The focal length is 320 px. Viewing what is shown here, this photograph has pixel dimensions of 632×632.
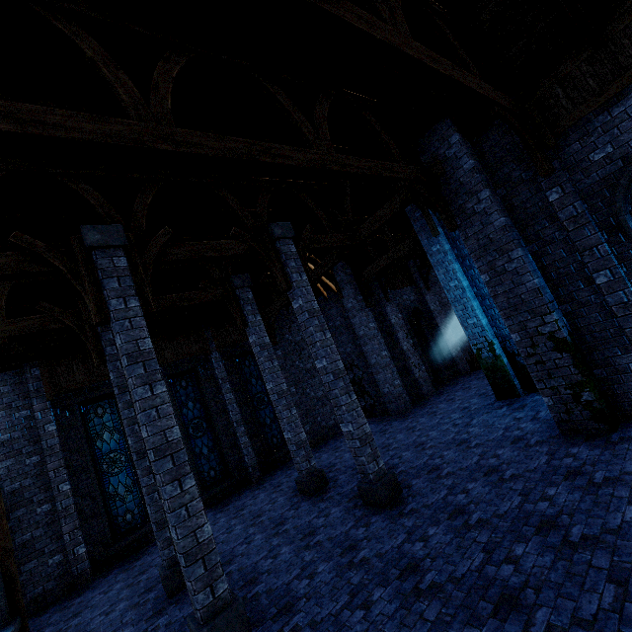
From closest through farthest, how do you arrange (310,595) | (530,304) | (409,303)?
1. (310,595)
2. (530,304)
3. (409,303)

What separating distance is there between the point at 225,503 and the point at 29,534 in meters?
5.77

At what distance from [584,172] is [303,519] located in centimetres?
996

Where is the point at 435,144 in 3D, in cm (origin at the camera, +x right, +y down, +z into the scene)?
(298, -426, 786)

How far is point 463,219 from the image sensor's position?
7711 millimetres

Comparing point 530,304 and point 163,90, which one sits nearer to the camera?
point 163,90

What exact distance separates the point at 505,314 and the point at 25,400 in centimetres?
1450

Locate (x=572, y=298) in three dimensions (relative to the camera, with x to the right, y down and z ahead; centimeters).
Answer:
(552, -37, 680)

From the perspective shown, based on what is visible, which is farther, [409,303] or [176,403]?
[409,303]

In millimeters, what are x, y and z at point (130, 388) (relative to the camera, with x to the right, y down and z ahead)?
(-3149, 1235, 5375)

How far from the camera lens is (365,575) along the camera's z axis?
202 inches

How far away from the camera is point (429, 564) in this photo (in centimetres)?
482

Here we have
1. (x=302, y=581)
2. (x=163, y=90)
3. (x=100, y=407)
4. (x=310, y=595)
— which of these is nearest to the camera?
(x=163, y=90)

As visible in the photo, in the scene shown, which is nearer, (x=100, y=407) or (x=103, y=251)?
(x=103, y=251)

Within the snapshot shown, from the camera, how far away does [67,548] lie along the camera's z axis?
9609 mm

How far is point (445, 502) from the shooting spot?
6281 millimetres

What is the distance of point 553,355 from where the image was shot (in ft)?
22.5

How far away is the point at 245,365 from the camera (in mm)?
15258

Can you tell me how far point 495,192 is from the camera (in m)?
7.46

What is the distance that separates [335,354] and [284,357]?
8.55 m

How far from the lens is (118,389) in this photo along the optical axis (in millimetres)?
7727

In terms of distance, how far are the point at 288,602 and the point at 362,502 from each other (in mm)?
2742

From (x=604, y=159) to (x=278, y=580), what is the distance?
10068mm
